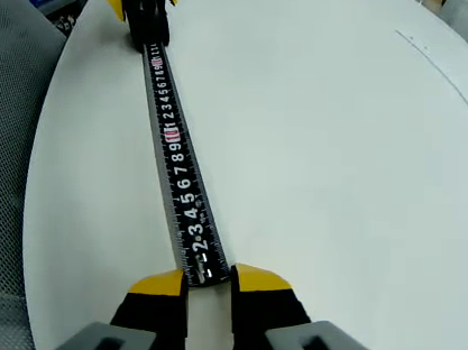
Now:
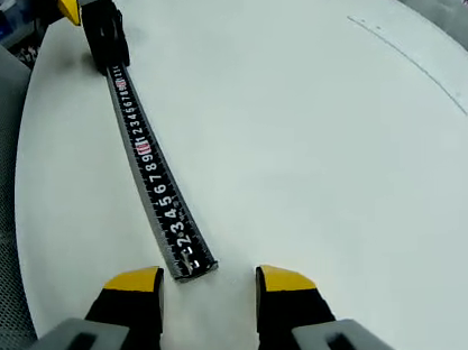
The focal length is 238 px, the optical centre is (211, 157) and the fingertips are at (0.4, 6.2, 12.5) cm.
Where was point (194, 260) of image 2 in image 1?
[207, 269]
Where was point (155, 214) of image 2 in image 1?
[174, 211]
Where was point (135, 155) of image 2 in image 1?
[162, 141]
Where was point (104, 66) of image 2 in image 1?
[142, 43]
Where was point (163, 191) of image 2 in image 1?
[186, 186]
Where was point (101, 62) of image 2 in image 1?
[138, 38]
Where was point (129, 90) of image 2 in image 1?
[165, 70]
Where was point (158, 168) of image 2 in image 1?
[185, 161]
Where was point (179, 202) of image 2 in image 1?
[202, 202]
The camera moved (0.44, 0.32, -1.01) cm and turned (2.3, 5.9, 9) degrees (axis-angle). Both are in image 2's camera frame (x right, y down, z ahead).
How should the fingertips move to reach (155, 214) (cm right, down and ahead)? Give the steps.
In image 1: (174, 211)
Lens distortion: too large to triangulate
Depth by eye ≈ 14.6 cm
Right of the camera ≈ -3.6 cm
Down from the camera ≈ 3.7 cm
From the fingertips = (right, down, depth) - fingertips = (-3.6, 3.7, 14.6) - (0.4, 6.2, 12.5) = (-4.0, -2.5, 2.1) cm
Between the fingers? no
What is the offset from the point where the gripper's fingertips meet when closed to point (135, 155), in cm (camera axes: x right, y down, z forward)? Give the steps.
In image 1: (162, 141)
Lens distortion: small
Corrected for the turn = (162, 141) rotated by (-2.3, -5.9, -9) degrees = (135, 160)
Parallax in y = 160 - 155 = 5 px, too small to triangulate
Depth by eye ≈ 17.5 cm
Right of the camera ≈ -5.9 cm
Down from the camera ≈ -0.1 cm
From the fingertips = (right, down, depth) - fingertips = (-5.9, -0.1, 17.5) - (0.4, 6.2, 12.5) = (-6.3, -6.3, 5.0) cm
Between the fingers? no
